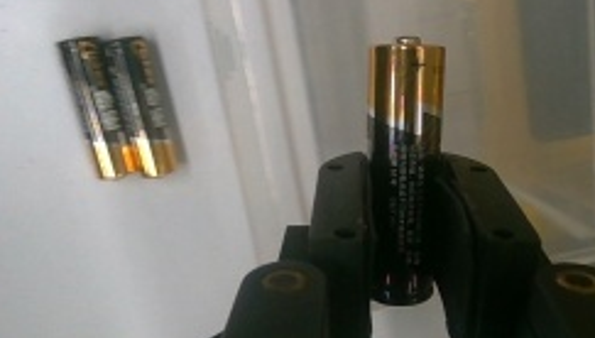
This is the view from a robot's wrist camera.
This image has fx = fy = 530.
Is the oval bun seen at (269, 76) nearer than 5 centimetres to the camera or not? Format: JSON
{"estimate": null}
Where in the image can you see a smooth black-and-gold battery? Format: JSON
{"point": [405, 150]}
